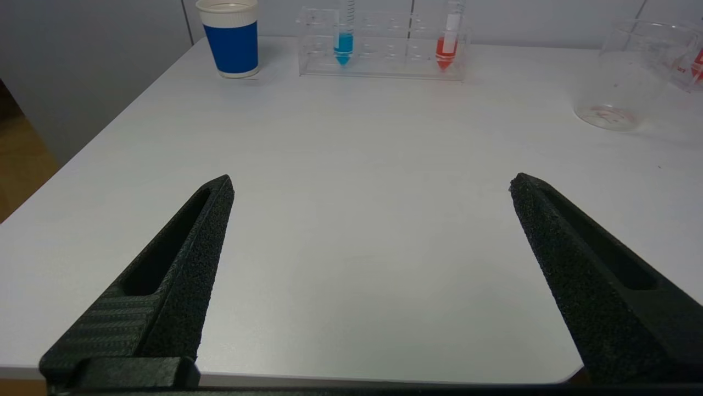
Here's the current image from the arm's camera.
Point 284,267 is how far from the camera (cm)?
approx. 26.3 cm
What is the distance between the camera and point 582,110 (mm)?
approx. 448 mm
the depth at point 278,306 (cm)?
approx. 23.9 cm
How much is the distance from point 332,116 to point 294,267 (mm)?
approx. 225 mm
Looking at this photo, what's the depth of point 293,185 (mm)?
approx. 332 mm
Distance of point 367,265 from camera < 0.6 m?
yes
